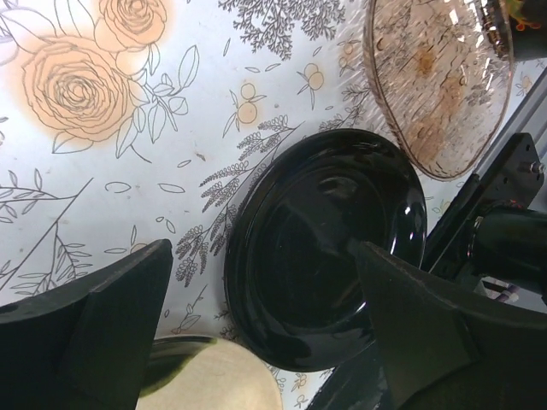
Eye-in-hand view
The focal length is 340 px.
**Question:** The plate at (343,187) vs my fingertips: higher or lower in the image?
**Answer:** higher

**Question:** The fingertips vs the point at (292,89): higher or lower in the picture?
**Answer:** lower

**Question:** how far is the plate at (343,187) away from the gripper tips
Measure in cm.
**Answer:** 8.2 cm

